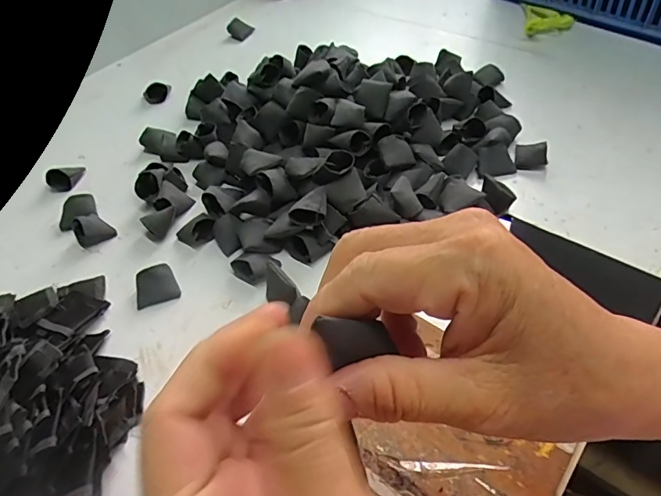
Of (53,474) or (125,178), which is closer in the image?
(53,474)

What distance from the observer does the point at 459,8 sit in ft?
2.65

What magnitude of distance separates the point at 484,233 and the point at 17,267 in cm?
54.8

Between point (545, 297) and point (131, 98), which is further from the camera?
point (131, 98)

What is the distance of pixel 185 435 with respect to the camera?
12.8 cm

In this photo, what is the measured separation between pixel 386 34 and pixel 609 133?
438mm

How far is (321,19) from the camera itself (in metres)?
0.89

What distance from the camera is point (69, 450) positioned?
344 mm

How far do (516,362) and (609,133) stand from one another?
550 mm

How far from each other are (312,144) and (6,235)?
373 millimetres

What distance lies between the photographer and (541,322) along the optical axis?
0.13 meters

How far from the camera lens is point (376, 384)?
14.6cm

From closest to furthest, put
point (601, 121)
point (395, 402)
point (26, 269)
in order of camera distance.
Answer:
point (395, 402), point (26, 269), point (601, 121)

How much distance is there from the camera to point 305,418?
0.12 m

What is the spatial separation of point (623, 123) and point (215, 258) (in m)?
0.51

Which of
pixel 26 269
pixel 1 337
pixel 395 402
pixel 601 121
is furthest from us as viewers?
pixel 601 121

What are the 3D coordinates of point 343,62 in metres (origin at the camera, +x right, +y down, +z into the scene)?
(0.017, -0.248, 0.638)

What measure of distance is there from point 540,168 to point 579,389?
18.11 inches

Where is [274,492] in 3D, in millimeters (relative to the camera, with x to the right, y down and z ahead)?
(-15, 65, 126)

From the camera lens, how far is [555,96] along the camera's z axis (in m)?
0.61

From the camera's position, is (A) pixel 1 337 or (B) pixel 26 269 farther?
(B) pixel 26 269

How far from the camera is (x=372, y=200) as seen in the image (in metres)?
0.47

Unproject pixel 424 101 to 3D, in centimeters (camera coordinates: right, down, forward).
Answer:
(11.2, -17.3, 56.5)
